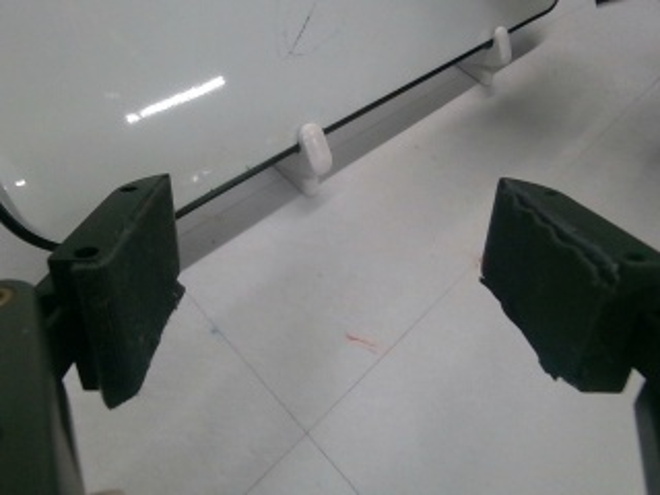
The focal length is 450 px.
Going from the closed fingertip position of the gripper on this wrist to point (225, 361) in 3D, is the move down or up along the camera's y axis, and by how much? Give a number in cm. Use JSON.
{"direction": "down", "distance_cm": 4.7}

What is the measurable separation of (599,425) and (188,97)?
8.07 inches

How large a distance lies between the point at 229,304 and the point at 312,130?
8.1 centimetres

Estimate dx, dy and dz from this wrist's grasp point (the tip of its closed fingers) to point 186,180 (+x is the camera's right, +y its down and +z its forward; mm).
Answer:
(-51, -20, 53)

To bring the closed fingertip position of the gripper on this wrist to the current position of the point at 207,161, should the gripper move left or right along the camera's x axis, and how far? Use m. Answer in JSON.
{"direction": "left", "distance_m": 0.045}

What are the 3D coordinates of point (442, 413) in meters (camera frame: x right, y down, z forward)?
(0.043, 0.063, 0.173)

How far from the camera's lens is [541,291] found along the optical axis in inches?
3.64

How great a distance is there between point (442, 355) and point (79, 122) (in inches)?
6.23

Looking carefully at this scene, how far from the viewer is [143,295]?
86 millimetres

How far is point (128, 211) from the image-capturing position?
0.284 ft

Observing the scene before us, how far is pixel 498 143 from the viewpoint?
277 millimetres

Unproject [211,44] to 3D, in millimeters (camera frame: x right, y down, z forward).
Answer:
(-43, -74, 159)

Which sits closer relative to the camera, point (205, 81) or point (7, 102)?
point (7, 102)

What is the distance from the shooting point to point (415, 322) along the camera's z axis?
0.631 ft

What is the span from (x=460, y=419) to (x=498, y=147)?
0.170 meters

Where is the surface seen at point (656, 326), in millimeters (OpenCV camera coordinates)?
(54, 13, 77)

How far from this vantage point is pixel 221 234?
0.192 metres

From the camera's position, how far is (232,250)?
189 millimetres

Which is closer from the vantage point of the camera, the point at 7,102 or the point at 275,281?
the point at 7,102

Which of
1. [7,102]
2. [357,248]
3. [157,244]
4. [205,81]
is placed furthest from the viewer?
[357,248]

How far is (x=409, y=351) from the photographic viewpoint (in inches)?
7.24

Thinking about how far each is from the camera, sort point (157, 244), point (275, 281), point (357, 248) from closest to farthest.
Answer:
point (157, 244)
point (275, 281)
point (357, 248)

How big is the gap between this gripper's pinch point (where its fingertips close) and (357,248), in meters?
0.100

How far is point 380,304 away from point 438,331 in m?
0.027

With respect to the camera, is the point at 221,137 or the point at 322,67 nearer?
the point at 221,137

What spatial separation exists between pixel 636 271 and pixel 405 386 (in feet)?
0.372

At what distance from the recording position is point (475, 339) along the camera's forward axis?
0.195 m
